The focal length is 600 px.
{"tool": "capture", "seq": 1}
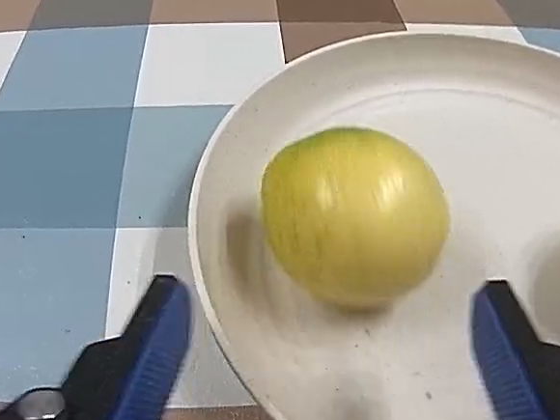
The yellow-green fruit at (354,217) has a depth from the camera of 14 cm.
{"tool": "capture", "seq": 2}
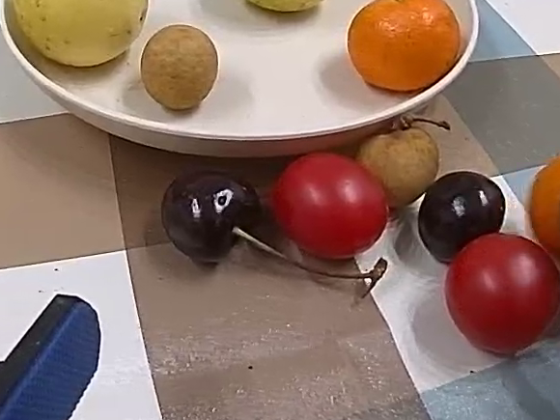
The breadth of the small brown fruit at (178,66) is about 3 cm.
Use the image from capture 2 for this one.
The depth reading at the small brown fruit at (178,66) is 19 cm.
